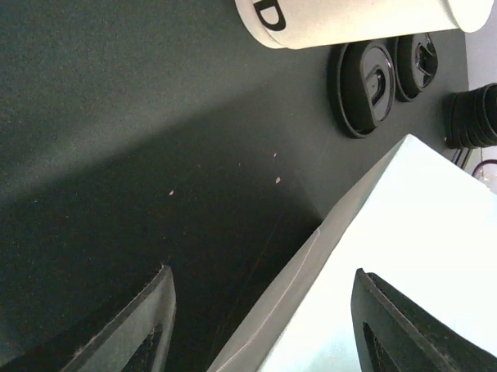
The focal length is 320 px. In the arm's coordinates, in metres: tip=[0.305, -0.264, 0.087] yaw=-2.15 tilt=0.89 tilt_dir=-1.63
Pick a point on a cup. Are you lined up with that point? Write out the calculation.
Cup: at (292, 14)
Spot straight below the gripper: (142, 242)
Error right in the picture ≈ 0.060 m
Error up in the picture ≈ 0.112 m
Picture right, in the arm's axes = (cos(yaw), sin(yaw)) = (cos(-2.15), sin(-2.15)) = (-0.547, -0.837)
Picture up, in the arm's axes = (-sin(yaw), cos(yaw)) = (0.837, -0.547)
Move = error right × picture right + error up × picture up = 0.060 × (-0.547, -0.837) + 0.112 × (0.837, -0.547) = (0.061, -0.111) m
Goal = tip + move = (0.305, -0.264) + (0.061, -0.111) = (0.366, -0.375) m
Distance to move = √(0.061² + (-0.111)²) = 0.127 m
Lined up (within 0.02 m)? 0.127 ≥ 0.02, so no
